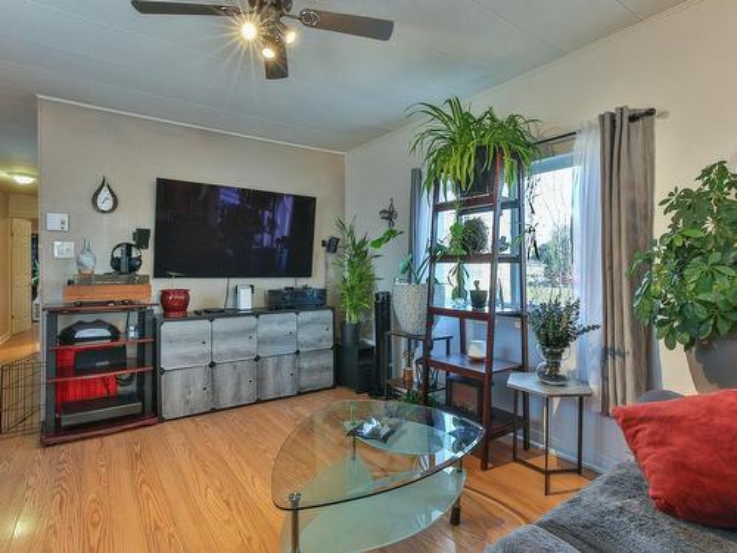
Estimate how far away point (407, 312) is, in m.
3.01
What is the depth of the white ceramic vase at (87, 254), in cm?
304.7
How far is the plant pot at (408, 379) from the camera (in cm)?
324.3
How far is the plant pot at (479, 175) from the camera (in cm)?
253.3
